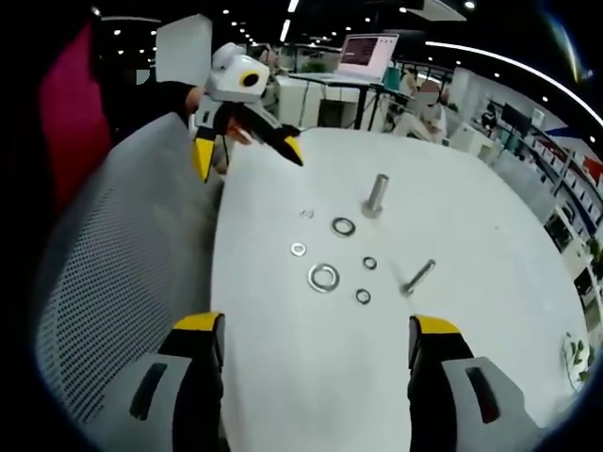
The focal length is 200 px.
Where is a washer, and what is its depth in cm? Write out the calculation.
Location: (321, 287)
Edge pixels: (308, 278), (339, 278)
Size in the image = 339 - 308 = 31 px
Real size: about 3.5 cm
Distance = focal length * real size / size in the image = 200 * 3.5 / 31 = 22.6 cm
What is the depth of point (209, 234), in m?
0.268
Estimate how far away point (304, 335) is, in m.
0.175
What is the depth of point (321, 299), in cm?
20.3
